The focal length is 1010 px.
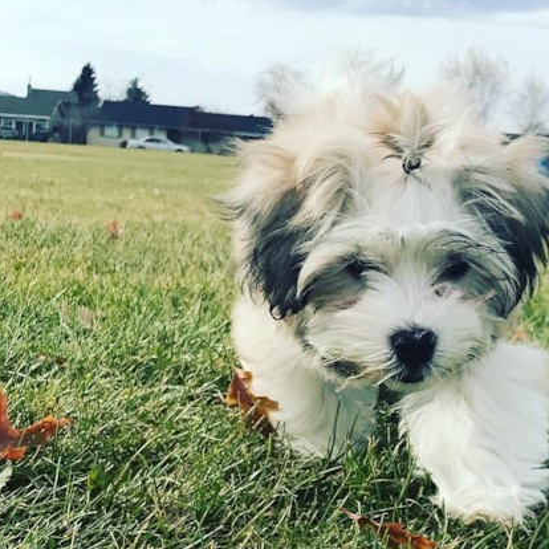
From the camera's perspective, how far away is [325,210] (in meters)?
3.11

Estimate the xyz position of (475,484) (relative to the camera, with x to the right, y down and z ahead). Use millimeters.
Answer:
(556, 582, 2711)

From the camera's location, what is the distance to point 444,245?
2.98 meters

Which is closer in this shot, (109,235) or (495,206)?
(495,206)

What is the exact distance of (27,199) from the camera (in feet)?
31.8

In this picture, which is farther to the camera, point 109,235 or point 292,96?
point 109,235

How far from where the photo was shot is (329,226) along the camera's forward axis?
3.10m

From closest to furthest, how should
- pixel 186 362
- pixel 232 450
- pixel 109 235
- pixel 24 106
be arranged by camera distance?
pixel 232 450, pixel 186 362, pixel 109 235, pixel 24 106

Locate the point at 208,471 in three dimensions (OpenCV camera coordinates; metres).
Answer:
(-0.18, 0.54, 2.75)

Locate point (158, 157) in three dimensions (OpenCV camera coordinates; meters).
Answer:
(-2.62, -2.66, 24.04)

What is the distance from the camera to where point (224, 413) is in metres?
3.25

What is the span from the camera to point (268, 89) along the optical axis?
4292mm

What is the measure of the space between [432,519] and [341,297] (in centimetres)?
76

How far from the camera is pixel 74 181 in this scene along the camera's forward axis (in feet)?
44.8

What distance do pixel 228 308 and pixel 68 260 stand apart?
145 cm

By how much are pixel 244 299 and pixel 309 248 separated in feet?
2.30

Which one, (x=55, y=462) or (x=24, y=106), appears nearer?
(x=55, y=462)

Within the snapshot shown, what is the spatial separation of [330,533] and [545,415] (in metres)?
0.99

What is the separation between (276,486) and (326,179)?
38.1 inches

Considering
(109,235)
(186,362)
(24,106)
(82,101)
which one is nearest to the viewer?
(186,362)

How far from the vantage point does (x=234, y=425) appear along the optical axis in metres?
3.16

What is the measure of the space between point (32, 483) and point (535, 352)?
174cm

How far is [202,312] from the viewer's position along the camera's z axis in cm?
467
